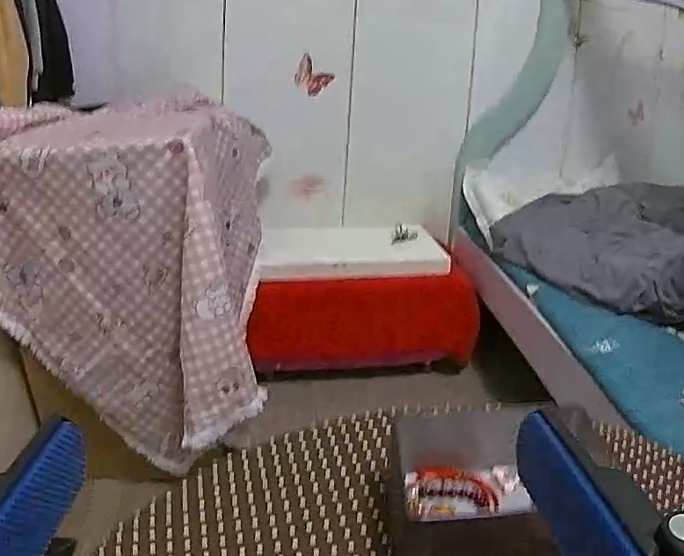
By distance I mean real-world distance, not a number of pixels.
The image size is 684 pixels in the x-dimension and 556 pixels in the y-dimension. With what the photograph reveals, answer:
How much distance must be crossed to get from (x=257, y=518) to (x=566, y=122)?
5.896ft

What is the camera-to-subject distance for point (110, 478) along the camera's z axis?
119.3 centimetres

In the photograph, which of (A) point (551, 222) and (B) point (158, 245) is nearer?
(B) point (158, 245)

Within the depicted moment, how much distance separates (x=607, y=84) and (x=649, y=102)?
224 millimetres

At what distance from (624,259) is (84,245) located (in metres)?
1.254

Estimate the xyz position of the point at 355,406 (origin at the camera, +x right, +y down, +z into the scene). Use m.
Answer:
(0.042, 0.372, 1.546)

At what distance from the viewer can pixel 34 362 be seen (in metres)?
1.041

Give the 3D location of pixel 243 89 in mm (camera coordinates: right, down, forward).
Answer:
(-295, -574, 1565)

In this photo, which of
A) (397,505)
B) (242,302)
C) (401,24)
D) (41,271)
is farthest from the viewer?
(401,24)

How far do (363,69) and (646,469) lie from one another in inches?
57.77

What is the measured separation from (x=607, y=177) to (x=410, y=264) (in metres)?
0.922

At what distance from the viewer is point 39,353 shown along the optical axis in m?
1.005

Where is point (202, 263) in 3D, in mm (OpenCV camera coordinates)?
(-247, -26, 944)

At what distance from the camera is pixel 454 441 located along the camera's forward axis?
37.3 cm

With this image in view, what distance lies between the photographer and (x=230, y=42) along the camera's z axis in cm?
149.8

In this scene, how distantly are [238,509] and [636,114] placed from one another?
2.019 meters

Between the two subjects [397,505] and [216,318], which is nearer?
[397,505]

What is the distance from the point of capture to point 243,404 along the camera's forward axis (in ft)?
3.368

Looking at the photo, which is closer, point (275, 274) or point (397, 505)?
point (397, 505)

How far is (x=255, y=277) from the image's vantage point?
1476 millimetres

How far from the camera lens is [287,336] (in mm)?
1530

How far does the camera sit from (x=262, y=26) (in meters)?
1.493

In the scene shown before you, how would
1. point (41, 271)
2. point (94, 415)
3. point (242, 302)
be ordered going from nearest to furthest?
point (41, 271)
point (94, 415)
point (242, 302)
